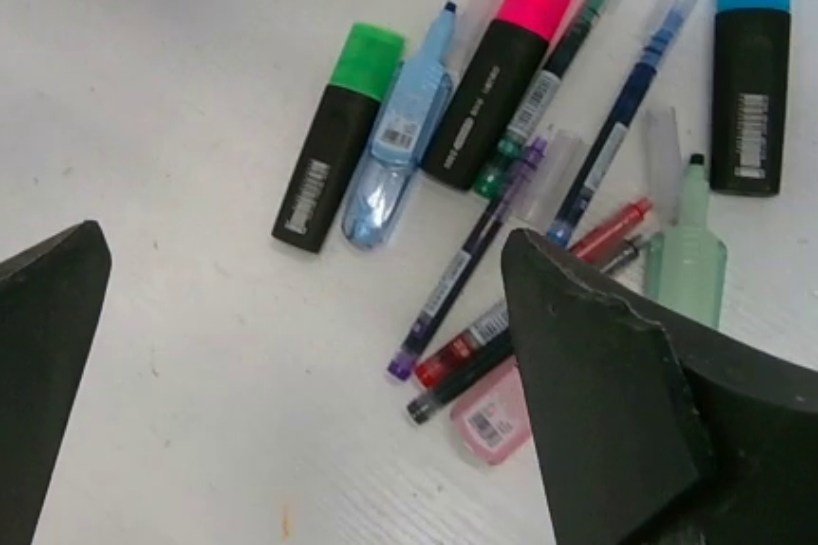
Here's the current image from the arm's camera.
1. distance from fingertips to the loose stationery at (524, 124)? Report lengths in millimetres. Answer in JSON.
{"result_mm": 187}
